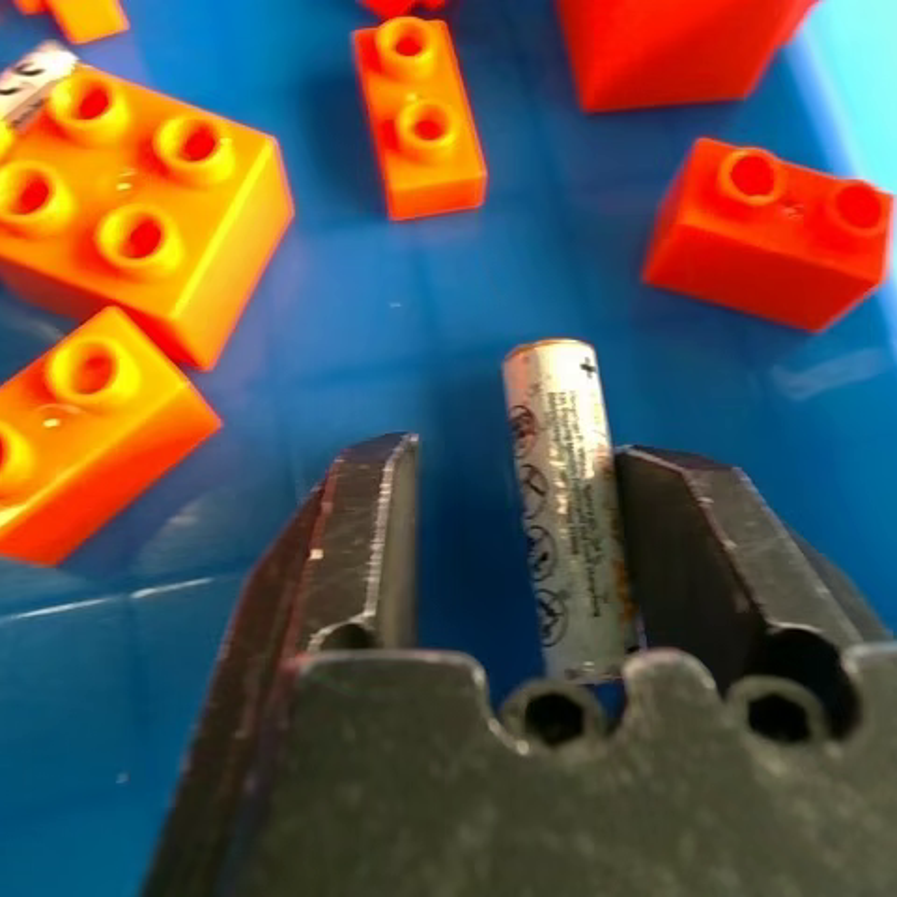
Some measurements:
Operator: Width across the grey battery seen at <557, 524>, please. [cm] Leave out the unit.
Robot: 1.4
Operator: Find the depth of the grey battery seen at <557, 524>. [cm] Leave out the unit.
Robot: 10.7
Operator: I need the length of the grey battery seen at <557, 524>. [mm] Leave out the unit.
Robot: 50
